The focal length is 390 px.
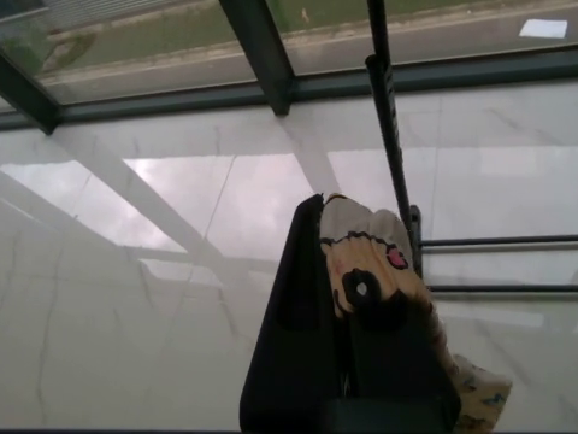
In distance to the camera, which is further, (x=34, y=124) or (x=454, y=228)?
(x=34, y=124)

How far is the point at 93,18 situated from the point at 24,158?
0.943m

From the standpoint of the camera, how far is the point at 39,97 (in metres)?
2.101

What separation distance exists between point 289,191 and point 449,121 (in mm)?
611

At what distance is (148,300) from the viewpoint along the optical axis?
54.81 inches

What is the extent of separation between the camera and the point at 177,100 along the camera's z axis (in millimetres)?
1828

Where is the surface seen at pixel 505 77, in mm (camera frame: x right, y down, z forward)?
(740, -476, 1329)

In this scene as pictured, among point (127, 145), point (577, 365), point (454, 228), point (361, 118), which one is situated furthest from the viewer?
point (127, 145)

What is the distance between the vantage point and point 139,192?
1693 millimetres

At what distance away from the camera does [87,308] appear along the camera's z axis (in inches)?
57.43

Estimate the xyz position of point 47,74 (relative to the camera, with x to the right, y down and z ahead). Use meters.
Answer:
(-1.230, -0.727, 1.987)

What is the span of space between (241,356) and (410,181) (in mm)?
770

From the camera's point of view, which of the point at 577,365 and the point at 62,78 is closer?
the point at 577,365

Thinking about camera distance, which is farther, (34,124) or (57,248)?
(34,124)

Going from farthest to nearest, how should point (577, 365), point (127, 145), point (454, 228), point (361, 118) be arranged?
1. point (127, 145)
2. point (361, 118)
3. point (454, 228)
4. point (577, 365)

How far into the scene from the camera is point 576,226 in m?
1.062

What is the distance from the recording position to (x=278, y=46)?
1518 millimetres

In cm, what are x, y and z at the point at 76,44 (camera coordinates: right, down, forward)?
(-96.2, -78.3, 176.7)

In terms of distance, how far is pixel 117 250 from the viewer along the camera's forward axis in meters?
1.561

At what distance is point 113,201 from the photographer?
1.713m

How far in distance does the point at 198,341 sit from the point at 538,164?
46.92 inches

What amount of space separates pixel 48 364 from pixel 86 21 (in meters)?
1.375

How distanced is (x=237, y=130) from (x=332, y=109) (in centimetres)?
41.7
